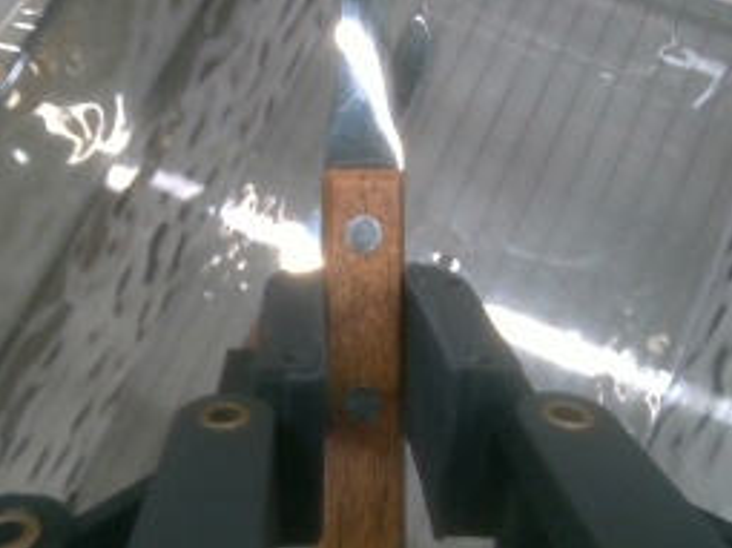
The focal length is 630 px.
**Question:** Depth to the spot at pixel (254,173), please.
**Answer:** 209 millimeters

**Question:** At what distance from the camera does the spot at pixel (676,104) appear?
**Answer:** 215 millimeters

**Question:** Seen from the camera, which is farther off, the spot at pixel (632,30) or the spot at pixel (182,431)?
**Answer:** the spot at pixel (632,30)

**Question:** Need to know if the spot at pixel (489,489) is further from the camera than the spot at pixel (681,133). Write 1 for yes and 0 for no.
**Answer:** 0

